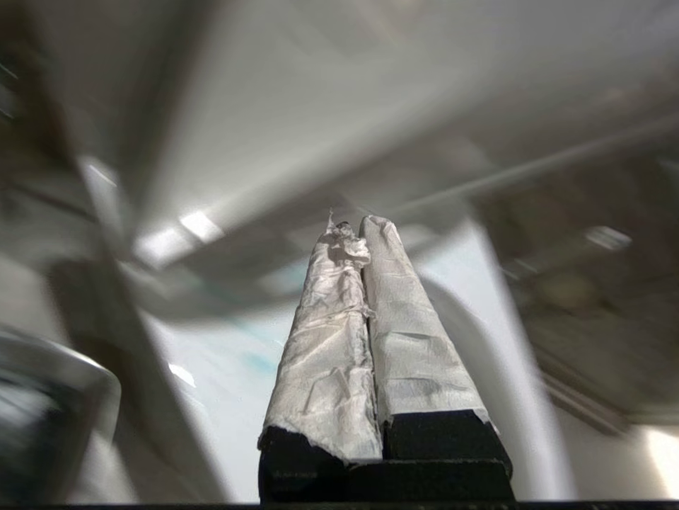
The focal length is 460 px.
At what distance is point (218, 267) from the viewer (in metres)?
0.396

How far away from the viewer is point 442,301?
21.50 inches

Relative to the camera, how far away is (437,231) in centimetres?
53.9

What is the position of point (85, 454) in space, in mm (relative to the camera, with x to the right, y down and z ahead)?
(-237, 186, 408)

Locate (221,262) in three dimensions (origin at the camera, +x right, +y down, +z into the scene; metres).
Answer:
(-0.104, 0.007, 0.399)

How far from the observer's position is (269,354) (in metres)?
0.397

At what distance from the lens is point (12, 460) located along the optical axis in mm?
420

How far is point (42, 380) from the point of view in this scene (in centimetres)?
42.2

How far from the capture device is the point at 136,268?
0.363 metres

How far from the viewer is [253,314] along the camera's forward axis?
39.9 centimetres

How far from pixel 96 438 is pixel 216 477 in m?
0.158
